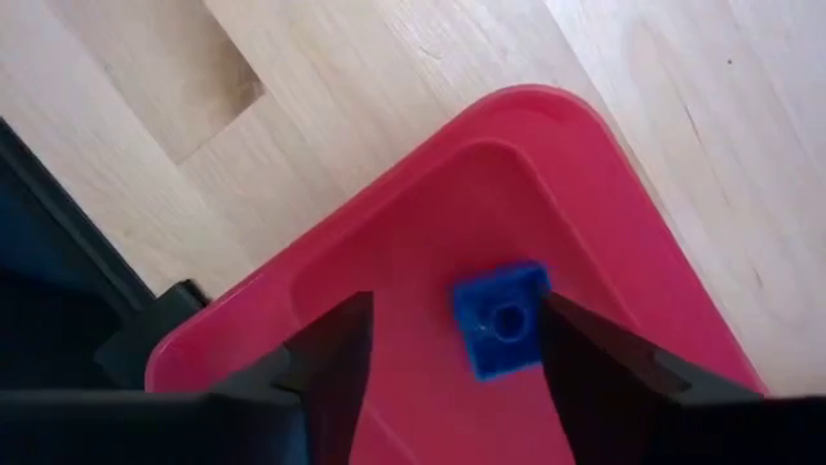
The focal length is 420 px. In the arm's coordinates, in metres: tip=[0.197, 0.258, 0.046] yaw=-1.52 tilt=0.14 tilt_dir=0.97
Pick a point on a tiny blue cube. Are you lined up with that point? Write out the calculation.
Tiny blue cube: at (502, 318)
Going straight down, the gripper lands at: (458, 248)
Error right in the image ≈ 0.016 m
Error up in the image ≈ -0.018 m
Image right, in the arm's axes = (cos(yaw), sin(yaw)) = (cos(-1.52), sin(-1.52)) = (0.051, -0.999)
Image up, in the arm's axes = (-sin(yaw), cos(yaw)) = (0.999, 0.051)
Move = error right * image right + error up * image up = 0.016 * (0.051, -0.999) + (-0.018) * (0.999, 0.051) = (-0.017, -0.017) m
Goal = tip + move = (0.197, 0.258) + (-0.017, -0.017) = (0.180, 0.241) m
Length of the move = sqrt((-0.017)^2 + (-0.017)^2) = 0.024 m
Lined up (within 0.02 m)? 0.024 >= 0.02, so no
